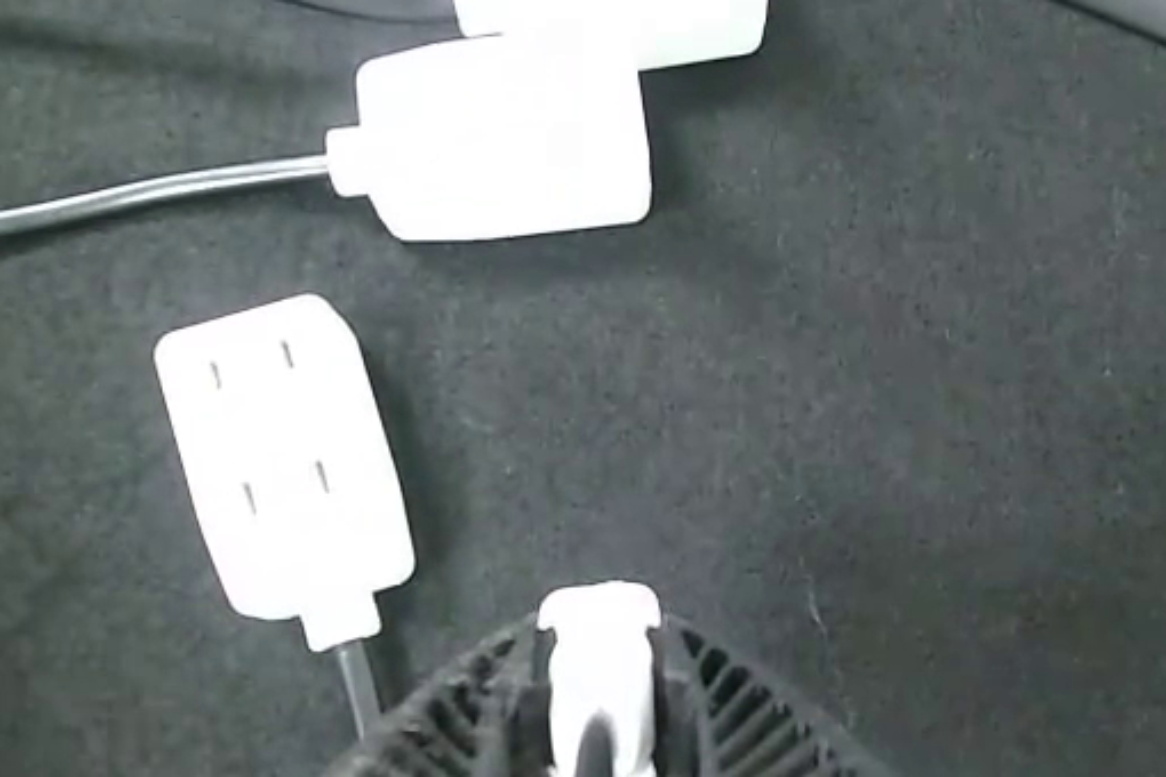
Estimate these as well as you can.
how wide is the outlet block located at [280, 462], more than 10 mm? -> Yes
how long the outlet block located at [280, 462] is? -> It's 56 mm long.
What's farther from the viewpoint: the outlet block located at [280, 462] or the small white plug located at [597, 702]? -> The outlet block, by depth.
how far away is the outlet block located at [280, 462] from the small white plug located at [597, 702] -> Estimated: 75 mm.
